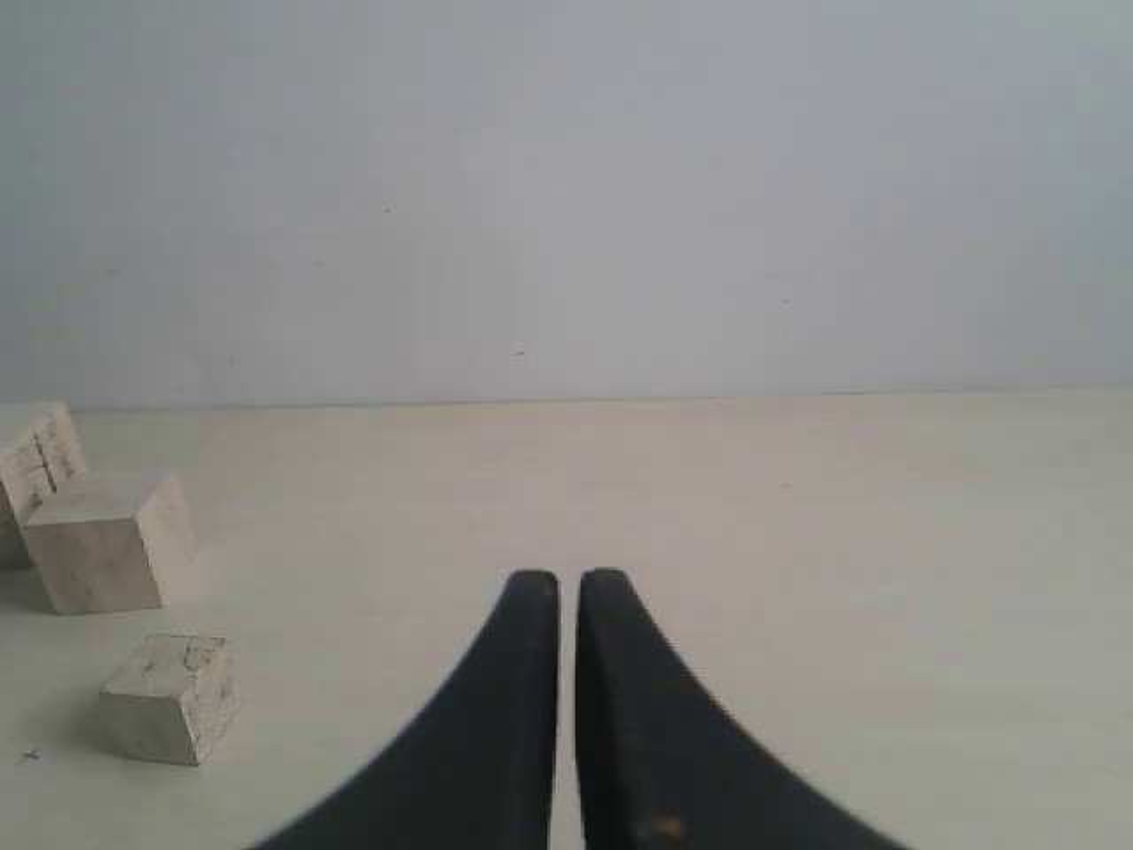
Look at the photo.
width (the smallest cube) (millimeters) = 57
